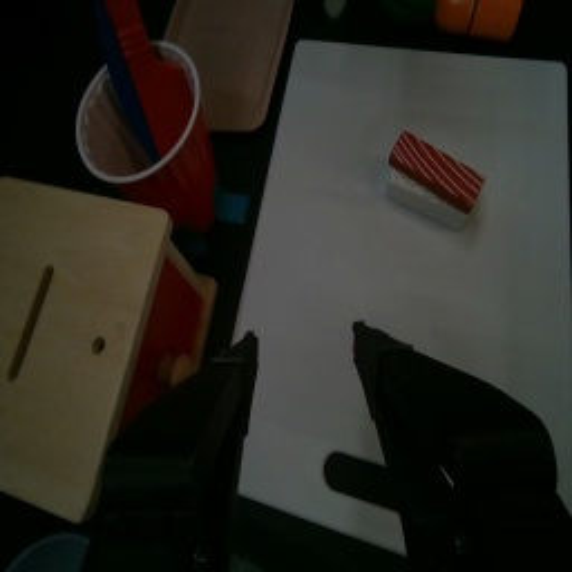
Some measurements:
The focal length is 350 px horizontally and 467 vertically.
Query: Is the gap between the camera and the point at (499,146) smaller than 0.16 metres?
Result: no
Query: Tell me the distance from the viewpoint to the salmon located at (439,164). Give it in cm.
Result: It's about 29.6 centimetres away.
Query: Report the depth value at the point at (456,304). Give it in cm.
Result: I'd say 28.9 centimetres.
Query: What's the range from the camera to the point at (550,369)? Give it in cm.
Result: Roughly 26.3 centimetres from the viewpoint.
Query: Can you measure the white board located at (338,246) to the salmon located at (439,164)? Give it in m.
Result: About 0.100 metres, straight-line.
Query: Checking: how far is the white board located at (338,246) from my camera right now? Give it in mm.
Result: The camera is 318 millimetres from the white board located at (338,246).
